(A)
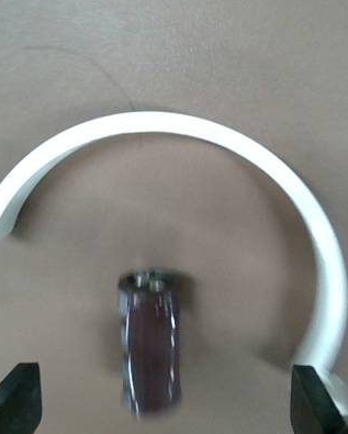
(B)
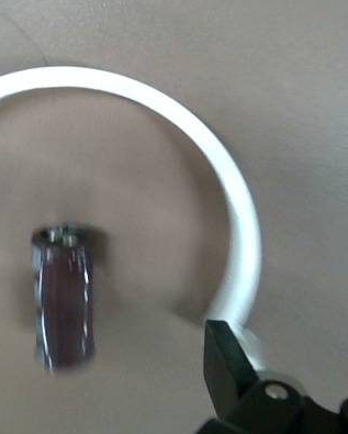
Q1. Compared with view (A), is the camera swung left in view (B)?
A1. no

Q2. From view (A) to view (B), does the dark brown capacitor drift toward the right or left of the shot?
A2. left

